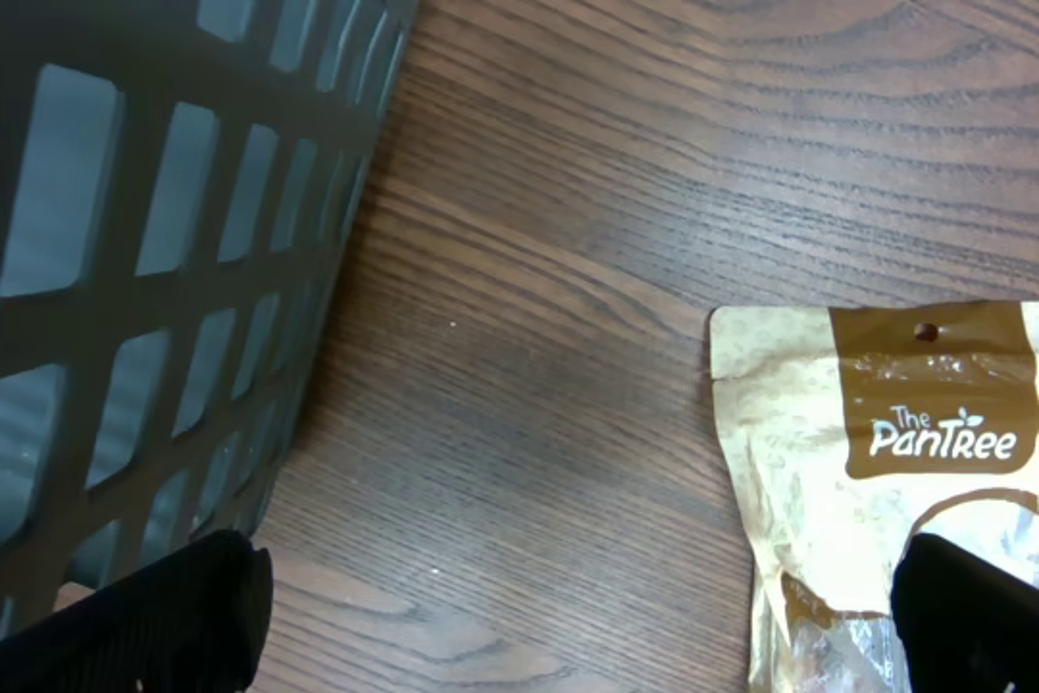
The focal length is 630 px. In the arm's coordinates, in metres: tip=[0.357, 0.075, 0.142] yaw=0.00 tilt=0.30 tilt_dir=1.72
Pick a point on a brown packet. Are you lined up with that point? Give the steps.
Brown packet: pixel (939, 420)
Where the gripper would land: (577, 372)
Error right in the picture: about 0.128 m
Error up in the picture: about -0.011 m
Picture right, in the arm's axes = (cos(yaw), sin(yaw)) = (cos(0.00), sin(0.00)) = (1.000, 0.000)
Picture up, in the arm's axes = (-sin(yaw), cos(yaw)) = (0.000, 1.000)
Move = error right * picture right + error up * picture up = 0.128 * (1.000, 0.000) + (-0.011) * (0.000, 1.000) = (0.128, -0.011) m
Goal = tip + move = (0.357, 0.075) + (0.128, -0.011) = (0.485, 0.064) m
Distance to move = sqrt(0.128^2 + (-0.011)^2) = 0.128 m
Lined up (within 0.02 m)? 0.128 >= 0.02, so no
